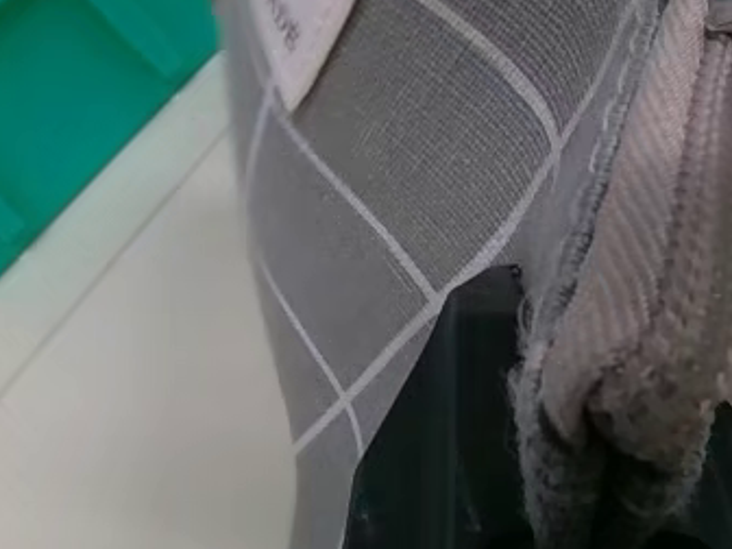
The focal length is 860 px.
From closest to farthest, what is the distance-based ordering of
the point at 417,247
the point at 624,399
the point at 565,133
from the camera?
the point at 624,399, the point at 565,133, the point at 417,247

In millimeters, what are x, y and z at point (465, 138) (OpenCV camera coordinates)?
(12, -17, 104)

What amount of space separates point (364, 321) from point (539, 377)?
0.219ft

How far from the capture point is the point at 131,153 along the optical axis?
35.8 cm

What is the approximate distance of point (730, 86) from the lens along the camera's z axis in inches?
2.59

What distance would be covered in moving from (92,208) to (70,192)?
0.065 ft

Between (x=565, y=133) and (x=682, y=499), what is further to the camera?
(x=565, y=133)

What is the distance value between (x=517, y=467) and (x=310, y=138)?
3.16 inches

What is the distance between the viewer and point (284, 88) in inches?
5.33

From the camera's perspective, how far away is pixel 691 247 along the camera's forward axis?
59mm

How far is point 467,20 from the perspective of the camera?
9.9 centimetres

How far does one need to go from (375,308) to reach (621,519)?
0.065 m

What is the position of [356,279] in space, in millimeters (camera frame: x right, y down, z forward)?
(-1, 1, 127)

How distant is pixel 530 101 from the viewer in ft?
0.307

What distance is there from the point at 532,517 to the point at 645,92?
33mm

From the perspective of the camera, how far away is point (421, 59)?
108mm

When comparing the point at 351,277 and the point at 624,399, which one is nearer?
the point at 624,399

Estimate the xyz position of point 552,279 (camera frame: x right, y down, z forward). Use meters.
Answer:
(0.014, 0.000, 0.064)

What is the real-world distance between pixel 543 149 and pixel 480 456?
41 millimetres

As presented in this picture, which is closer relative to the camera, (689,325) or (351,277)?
(689,325)

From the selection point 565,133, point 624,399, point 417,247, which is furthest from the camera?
point 417,247

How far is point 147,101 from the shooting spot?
366mm

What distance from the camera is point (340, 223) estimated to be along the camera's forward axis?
129 mm
